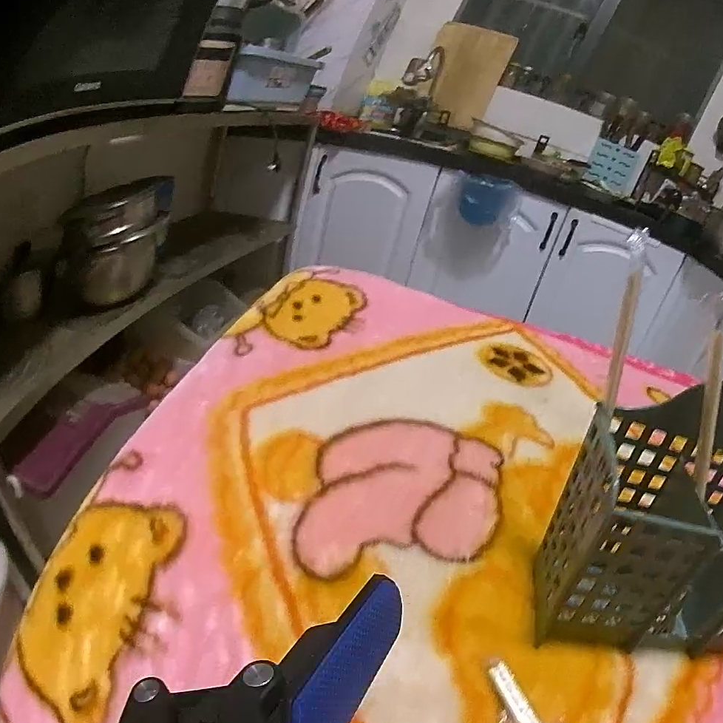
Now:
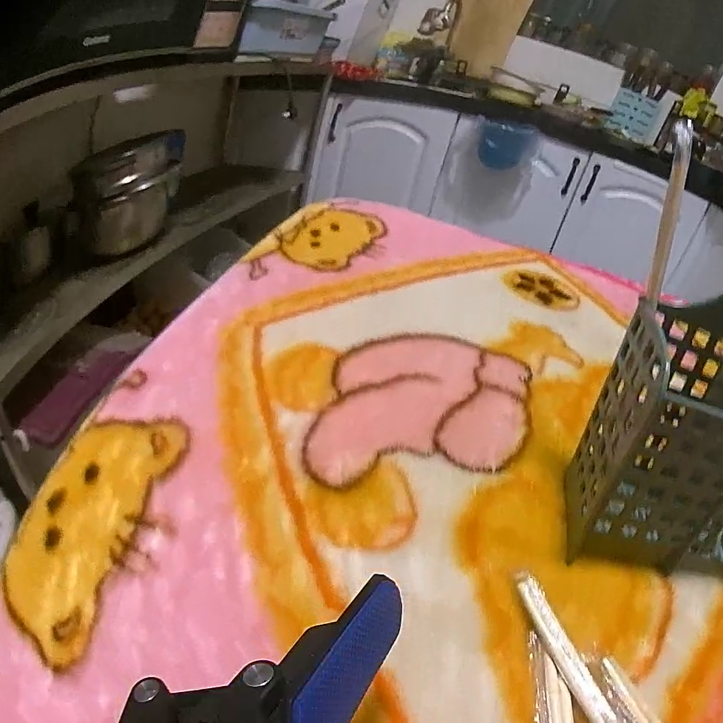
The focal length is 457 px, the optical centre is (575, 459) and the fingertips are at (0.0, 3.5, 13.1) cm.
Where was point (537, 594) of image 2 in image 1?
[507, 677]
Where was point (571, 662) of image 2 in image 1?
out of view
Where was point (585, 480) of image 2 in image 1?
[550, 570]
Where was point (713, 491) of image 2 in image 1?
[666, 583]
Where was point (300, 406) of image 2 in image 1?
[287, 496]
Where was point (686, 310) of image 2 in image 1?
[642, 413]
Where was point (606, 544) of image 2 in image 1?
[570, 630]
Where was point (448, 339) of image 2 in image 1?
[424, 424]
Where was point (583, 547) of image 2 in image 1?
[549, 633]
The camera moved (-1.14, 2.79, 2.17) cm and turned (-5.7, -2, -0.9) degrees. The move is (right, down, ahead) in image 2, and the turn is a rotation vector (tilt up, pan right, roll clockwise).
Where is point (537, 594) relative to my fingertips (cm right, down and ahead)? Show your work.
Same point in image 1: (507, 677)
Lens distortion: too large to triangulate
Estimated depth: about 20.4 cm
Right of the camera: about -1.7 cm
Down from the camera: about 6.2 cm
From the fingertips = (right, down, depth) - fingertips = (-1.7, 6.2, 20.4) - (0.0, 3.5, 13.1) = (-1.7, 2.7, 7.3) cm
Would the fingertips close on that exact spot? no
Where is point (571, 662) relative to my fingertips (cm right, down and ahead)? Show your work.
Same point in image 1: out of view, so can't triangulate
Estimated depth: about 18.6 cm
Right of the camera: about -0.1 cm
Down from the camera: about 8.9 cm
From the fingertips = (right, down, depth) - fingertips = (-0.1, 8.9, 18.6) - (0.0, 3.5, 13.1) = (-0.1, 5.4, 5.5) cm
Would the fingertips close on that exact spot? no
